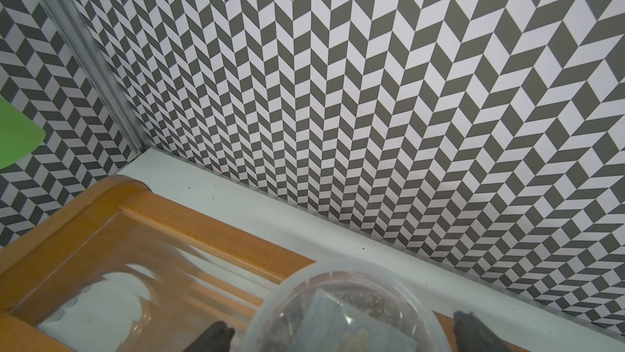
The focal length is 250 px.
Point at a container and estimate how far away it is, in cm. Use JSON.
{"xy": [370, 347], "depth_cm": 8.5}
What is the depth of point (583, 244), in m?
0.353
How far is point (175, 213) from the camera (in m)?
0.175
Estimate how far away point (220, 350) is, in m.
0.089
